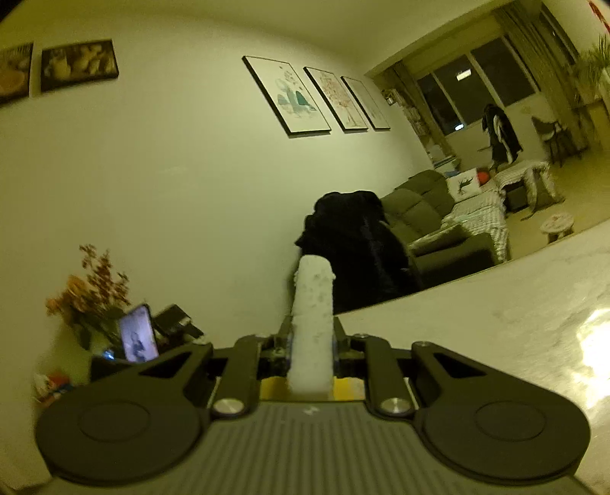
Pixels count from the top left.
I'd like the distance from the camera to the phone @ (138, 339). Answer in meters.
0.34 m.
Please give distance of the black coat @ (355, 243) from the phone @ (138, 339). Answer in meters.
0.78 m.
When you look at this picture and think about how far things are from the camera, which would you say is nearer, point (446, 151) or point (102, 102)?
Point (102, 102).
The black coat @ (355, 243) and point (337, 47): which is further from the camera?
Point (337, 47).
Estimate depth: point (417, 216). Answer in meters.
1.83 m.
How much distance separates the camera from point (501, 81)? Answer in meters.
3.38 m.
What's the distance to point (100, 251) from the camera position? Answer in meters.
0.60 m.
